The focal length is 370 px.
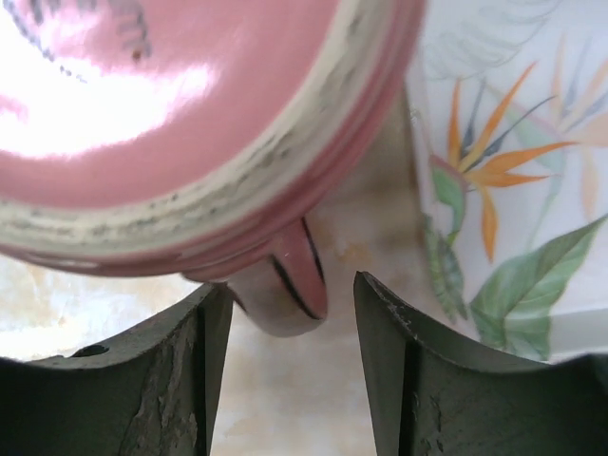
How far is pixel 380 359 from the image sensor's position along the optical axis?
10.3 centimetres

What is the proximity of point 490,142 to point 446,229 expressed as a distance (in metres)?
0.039

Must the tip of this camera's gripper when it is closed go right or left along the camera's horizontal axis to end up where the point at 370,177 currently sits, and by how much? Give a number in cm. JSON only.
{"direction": "right", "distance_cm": 3.2}

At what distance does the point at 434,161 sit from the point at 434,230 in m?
0.028

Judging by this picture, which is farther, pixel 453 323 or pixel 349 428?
pixel 349 428

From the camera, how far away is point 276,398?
6.94 inches

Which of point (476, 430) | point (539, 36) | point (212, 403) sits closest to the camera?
point (476, 430)

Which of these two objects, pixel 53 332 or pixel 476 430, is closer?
pixel 476 430

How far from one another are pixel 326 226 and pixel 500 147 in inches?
3.07

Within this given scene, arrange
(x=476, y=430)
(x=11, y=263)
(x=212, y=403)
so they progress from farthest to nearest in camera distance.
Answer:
(x=11, y=263)
(x=212, y=403)
(x=476, y=430)

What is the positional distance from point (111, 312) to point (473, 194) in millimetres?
169

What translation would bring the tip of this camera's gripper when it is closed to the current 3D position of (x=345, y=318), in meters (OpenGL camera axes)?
(0.022, -0.020, -0.020)

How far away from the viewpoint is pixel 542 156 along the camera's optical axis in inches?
5.91

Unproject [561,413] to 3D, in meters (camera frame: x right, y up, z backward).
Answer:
(0.027, -0.019, -0.038)

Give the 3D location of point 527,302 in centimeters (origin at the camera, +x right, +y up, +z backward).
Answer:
(9.7, -3.1, -16.1)

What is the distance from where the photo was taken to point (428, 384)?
0.066 meters

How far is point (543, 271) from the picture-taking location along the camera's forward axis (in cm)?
15.8

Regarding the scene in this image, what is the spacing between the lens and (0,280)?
0.171 m

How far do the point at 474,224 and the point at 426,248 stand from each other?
0.022 meters

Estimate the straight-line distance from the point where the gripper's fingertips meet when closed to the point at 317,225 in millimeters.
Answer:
28

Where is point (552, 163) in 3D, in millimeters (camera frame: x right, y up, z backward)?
(101, 27, -150)

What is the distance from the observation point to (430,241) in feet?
0.515

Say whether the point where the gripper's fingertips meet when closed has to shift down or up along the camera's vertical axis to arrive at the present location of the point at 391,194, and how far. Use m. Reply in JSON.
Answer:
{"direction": "up", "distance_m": 0.036}

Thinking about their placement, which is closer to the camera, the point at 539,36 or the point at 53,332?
the point at 539,36

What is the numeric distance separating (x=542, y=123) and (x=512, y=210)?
36 millimetres

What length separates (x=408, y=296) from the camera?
166 millimetres

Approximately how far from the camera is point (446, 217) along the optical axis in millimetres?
156
